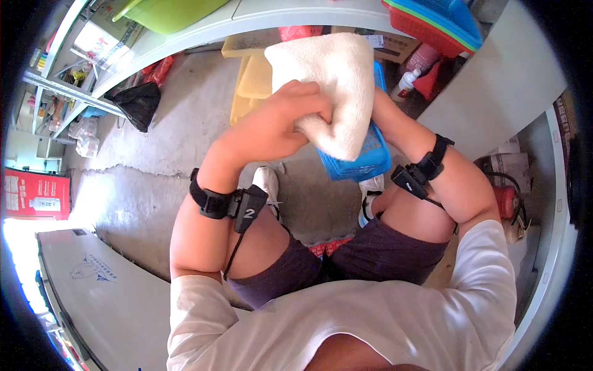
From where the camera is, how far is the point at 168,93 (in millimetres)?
888

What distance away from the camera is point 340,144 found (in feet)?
0.668

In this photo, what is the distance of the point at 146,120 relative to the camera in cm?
87.0

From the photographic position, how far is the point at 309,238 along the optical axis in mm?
812

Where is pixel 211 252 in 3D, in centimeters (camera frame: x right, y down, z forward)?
(-12.0, 10.4, 24.6)

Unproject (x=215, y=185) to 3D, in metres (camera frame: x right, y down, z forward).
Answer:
(-0.094, 0.004, 0.214)

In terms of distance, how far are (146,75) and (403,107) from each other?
1.527 metres

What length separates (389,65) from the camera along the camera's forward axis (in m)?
0.750

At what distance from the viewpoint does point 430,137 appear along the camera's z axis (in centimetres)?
21.8

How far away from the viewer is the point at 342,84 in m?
0.207

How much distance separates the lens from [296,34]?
21.58 inches

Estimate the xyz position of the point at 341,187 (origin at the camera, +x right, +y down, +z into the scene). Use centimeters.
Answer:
(20.2, 2.3, 79.5)

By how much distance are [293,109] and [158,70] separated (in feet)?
4.155

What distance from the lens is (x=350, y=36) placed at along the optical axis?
19.1 centimetres

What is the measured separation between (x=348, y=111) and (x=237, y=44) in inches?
29.16
